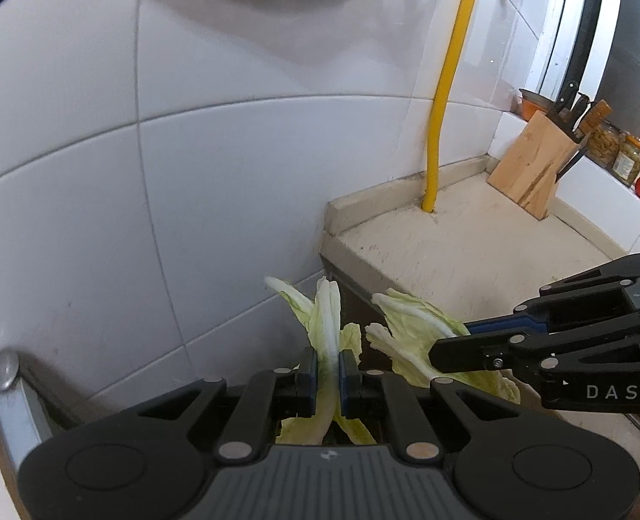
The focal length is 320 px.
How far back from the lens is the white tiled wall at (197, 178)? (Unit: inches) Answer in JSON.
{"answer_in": 8.8}

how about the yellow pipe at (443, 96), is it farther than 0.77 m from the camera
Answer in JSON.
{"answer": false}

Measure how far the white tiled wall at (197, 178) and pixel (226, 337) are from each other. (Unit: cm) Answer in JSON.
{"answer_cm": 20.5}

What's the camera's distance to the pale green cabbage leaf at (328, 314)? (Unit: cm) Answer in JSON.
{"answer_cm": 15.2}

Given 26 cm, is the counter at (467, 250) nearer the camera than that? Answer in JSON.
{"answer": false}

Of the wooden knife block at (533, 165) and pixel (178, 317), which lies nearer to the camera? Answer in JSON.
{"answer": "pixel (178, 317)"}

